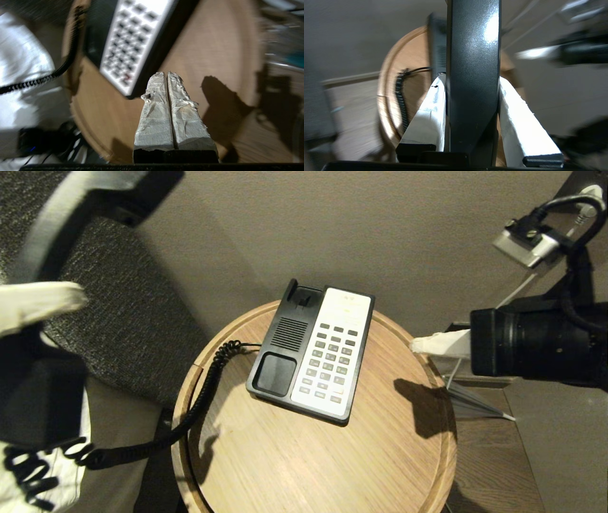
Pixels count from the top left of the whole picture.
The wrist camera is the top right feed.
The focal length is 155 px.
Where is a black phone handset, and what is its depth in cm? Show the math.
Position in the image: (474, 70)
Edges: (447, 82), (498, 83)
Apparent size = sqrt((498 - 447)^2 + (83 - 82)^2) = 51 px
Physical size: about 3.5 cm
Depth = focal length * physical size / apparent size = 155 * 3.5 / 51 = 10.6 cm
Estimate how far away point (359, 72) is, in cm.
70.5
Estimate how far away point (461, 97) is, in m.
0.109
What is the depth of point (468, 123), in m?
0.111
